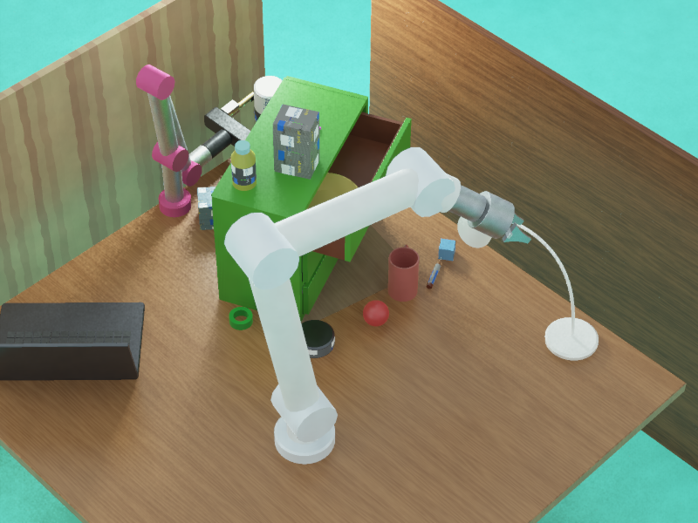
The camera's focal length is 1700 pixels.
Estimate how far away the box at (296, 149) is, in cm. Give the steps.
Real size ≈ 14.9 cm
Edge pixels: (295, 106), (297, 176)
Apparent size = √((297 − 295)² + (176 − 106)²) = 70 px
Distance = focal length × real size ÷ apparent size = 1700 × 14.9 ÷ 70 = 361.9 cm
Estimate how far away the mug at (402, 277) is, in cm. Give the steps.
Real size ≈ 12.3 cm
Edge pixels: (402, 301), (404, 245)
Apparent size = √((404 − 402)² + (301 − 245)²) = 56 px
Distance = focal length × real size ÷ apparent size = 1700 × 12.3 ÷ 56 = 373.4 cm
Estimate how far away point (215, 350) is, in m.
3.608
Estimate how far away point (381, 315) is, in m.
3.620
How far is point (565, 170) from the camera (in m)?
3.908
